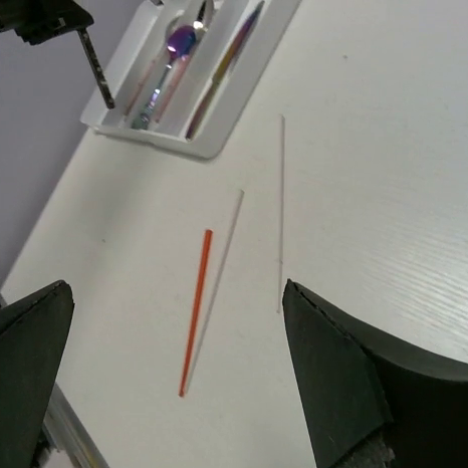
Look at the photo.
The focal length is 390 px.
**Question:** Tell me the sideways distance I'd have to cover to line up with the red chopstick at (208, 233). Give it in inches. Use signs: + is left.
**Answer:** -0.8

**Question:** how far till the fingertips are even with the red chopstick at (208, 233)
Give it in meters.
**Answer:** 0.226

